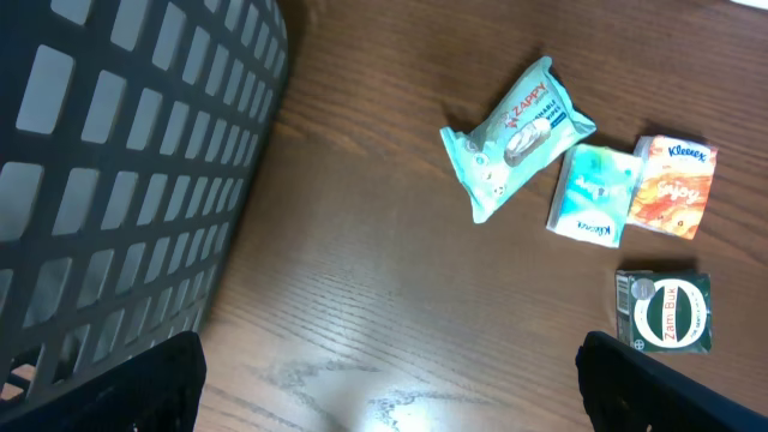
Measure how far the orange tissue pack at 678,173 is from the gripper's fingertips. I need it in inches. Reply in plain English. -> Measured from the fingertips, the orange tissue pack at 678,173 is 12.2 in away.
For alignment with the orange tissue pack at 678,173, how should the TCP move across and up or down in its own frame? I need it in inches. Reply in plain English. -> The alignment correction needed for the orange tissue pack at 678,173 in gripper coordinates is 8.8 in to the right and 1.1 in down.
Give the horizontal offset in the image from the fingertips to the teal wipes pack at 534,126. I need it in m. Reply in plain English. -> With respect to the gripper tips, the lateral displacement of the teal wipes pack at 534,126 is 0.113 m to the right.
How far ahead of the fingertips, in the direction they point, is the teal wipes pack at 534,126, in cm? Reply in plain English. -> Depth-wise, along the approach, the teal wipes pack at 534,126 lies in front of the fingers by 22.6 cm.
